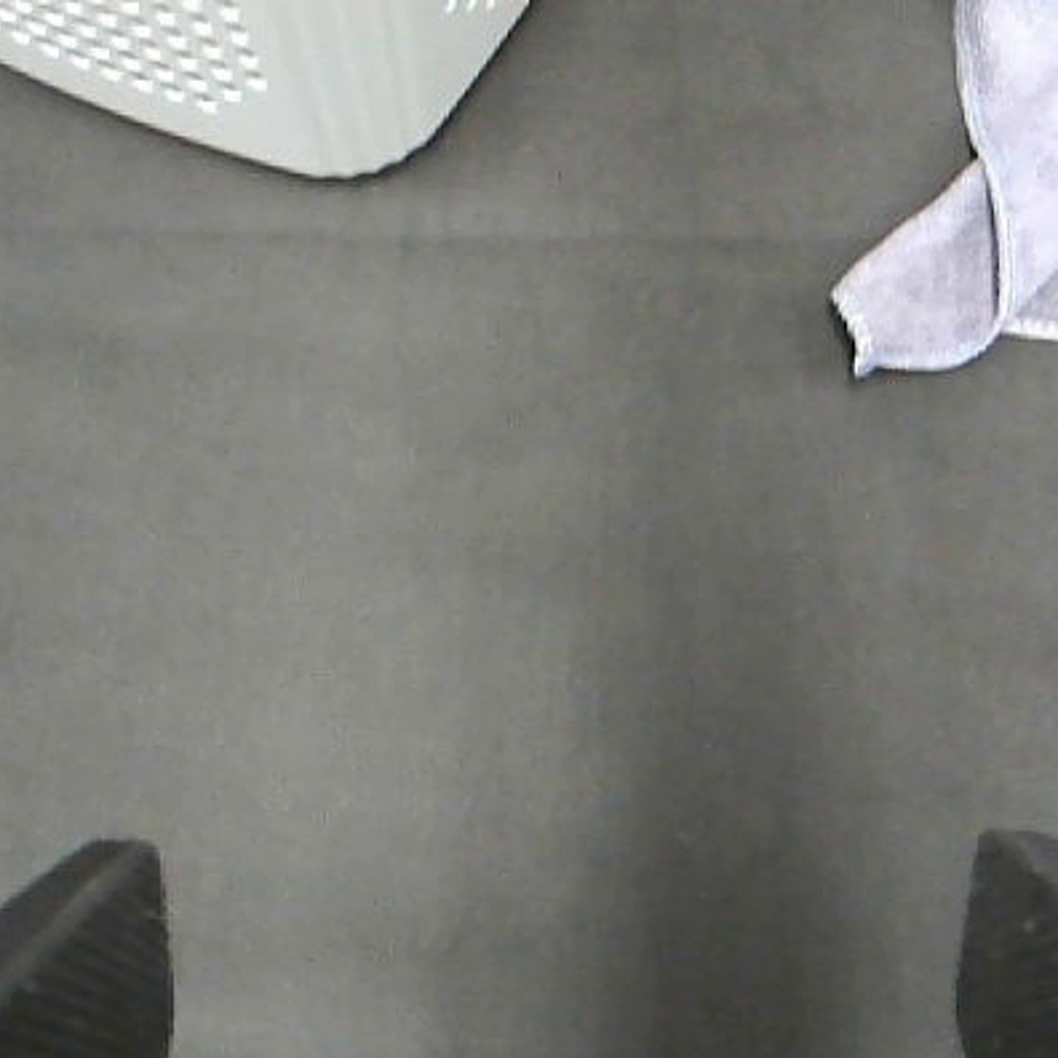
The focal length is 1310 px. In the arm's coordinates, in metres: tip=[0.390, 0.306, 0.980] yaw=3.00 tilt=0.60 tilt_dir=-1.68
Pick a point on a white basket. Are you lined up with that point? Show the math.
White basket: pixel (308, 86)
Where the gripper would land, going straight down: (558, 906)
Offset right in the image ≈ -0.073 m
Offset up in the image ≈ 0.220 m
Image right, in the arm's axes = (cos(yaw), sin(yaw)) = (cos(3.00), sin(3.00)) = (-0.990, 0.141)
Image up, in the arm's axes = (-sin(yaw), cos(yaw)) = (-0.141, -0.990)
Move = offset right · image right + offset up · image up = -0.073 · (-0.990, 0.141) + 0.220 · (-0.141, -0.990) = (0.041, -0.228) m
New position = tip + move = (0.390, 0.306) + (0.041, -0.228) = (0.431, 0.078) m
Distance to move = √(0.041² + (-0.228)²) = 0.232 m
Lined up (within 0.02 m)? 0.232 ≥ 0.02, so no
